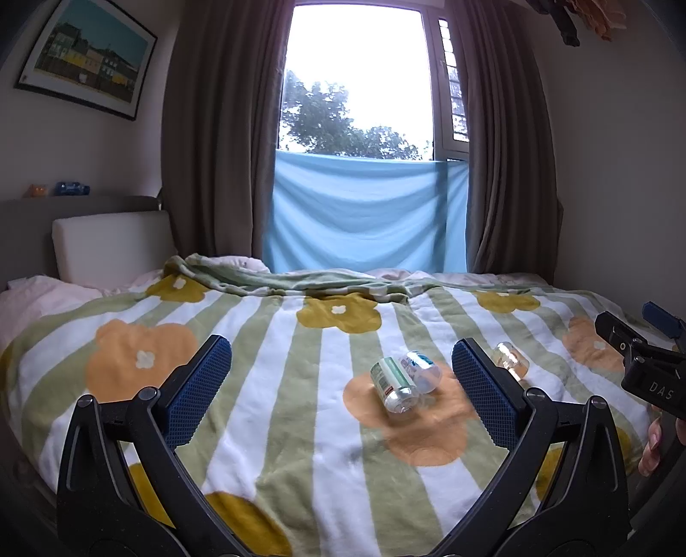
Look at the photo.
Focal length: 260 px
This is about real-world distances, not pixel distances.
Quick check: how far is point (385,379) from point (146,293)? I get 809 mm.
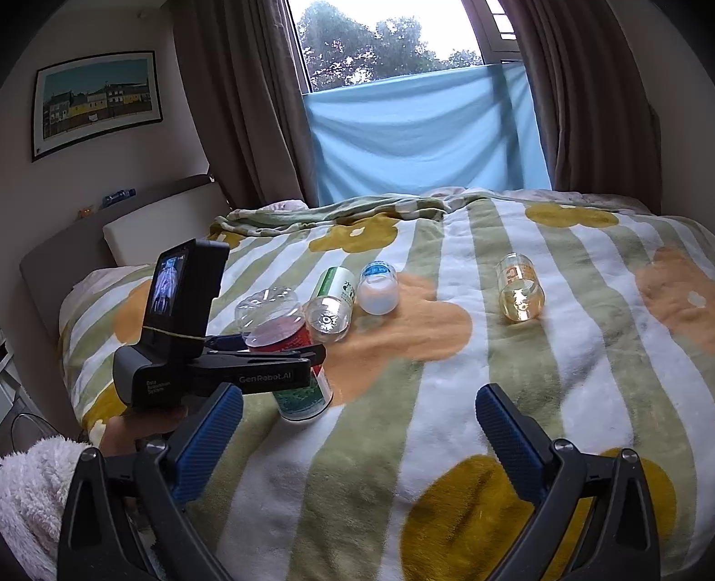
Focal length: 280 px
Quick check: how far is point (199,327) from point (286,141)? I get 1154 mm.
